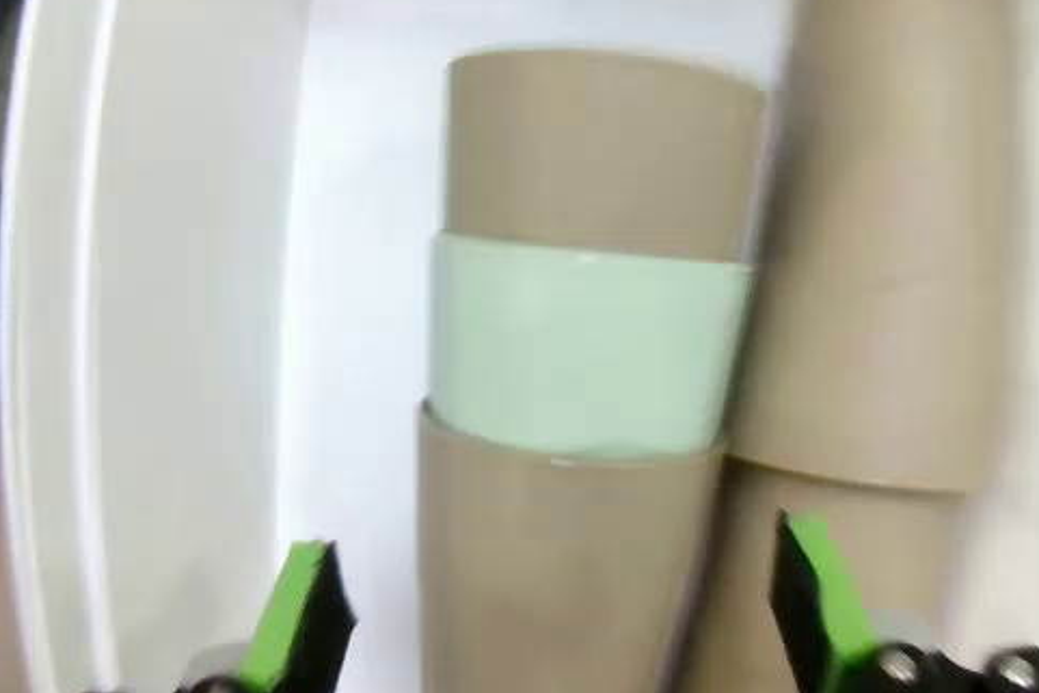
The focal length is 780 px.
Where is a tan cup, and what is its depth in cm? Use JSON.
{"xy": [599, 152], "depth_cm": 15.1}
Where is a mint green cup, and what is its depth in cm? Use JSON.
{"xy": [564, 352], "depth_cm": 15.8}
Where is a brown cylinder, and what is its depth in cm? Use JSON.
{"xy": [921, 352], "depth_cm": 17.6}
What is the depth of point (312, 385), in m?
0.253
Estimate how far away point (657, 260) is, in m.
0.155
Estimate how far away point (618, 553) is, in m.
0.167
